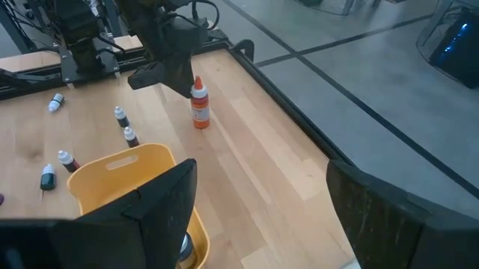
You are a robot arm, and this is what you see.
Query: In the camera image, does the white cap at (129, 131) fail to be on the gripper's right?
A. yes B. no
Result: A.
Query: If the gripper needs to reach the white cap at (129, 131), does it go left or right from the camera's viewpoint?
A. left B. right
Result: A.
